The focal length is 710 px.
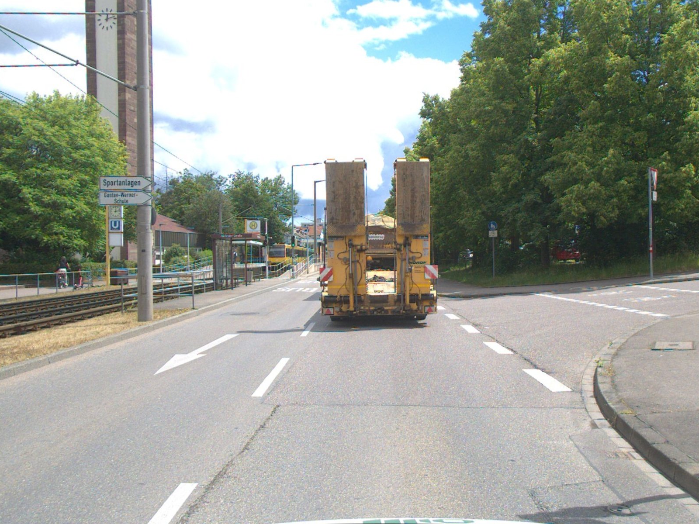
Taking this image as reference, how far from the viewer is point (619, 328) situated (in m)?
12.8

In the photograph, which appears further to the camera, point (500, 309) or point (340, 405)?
point (500, 309)

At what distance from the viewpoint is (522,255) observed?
136ft

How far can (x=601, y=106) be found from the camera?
2772 cm

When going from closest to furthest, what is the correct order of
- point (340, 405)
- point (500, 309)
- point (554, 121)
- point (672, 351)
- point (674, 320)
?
point (340, 405) → point (672, 351) → point (674, 320) → point (500, 309) → point (554, 121)

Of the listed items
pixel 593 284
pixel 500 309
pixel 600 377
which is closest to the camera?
pixel 600 377

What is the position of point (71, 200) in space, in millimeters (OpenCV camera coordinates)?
(-15794, -3347, 40860)

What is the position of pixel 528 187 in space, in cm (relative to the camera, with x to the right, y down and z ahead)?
(820, -327, 3199)

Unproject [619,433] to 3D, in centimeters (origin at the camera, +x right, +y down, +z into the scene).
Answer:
(240, 146, 618)

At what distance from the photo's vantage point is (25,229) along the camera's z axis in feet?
130

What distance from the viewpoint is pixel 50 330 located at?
15.9 metres

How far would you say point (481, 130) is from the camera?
3860cm

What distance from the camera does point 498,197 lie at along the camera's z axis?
1288 inches

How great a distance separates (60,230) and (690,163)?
104ft

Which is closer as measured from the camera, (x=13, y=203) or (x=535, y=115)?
(x=535, y=115)

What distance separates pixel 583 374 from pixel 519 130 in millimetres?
26225

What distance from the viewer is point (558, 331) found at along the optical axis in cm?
1322

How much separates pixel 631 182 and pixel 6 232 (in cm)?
3198

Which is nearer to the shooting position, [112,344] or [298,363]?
[298,363]

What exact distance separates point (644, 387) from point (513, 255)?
124 feet

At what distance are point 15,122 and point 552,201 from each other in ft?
98.1

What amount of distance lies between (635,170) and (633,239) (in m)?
4.69

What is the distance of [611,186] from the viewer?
2628 cm
